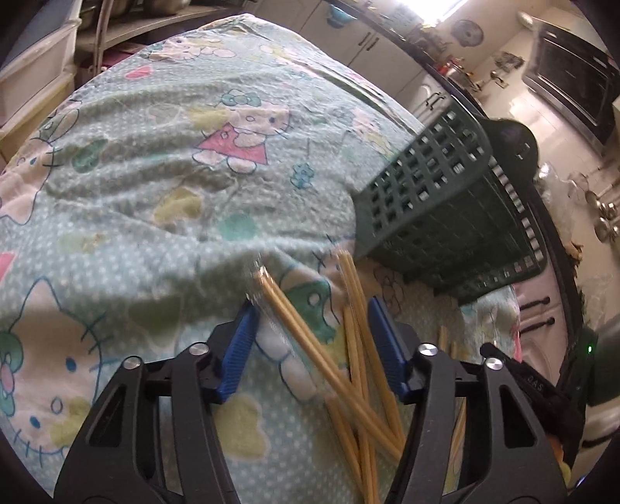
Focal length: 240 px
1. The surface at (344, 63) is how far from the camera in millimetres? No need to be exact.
1239 mm
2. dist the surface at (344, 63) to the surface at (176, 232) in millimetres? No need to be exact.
1689 mm
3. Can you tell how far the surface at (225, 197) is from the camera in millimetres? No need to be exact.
137 mm
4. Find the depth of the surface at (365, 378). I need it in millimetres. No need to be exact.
129 mm
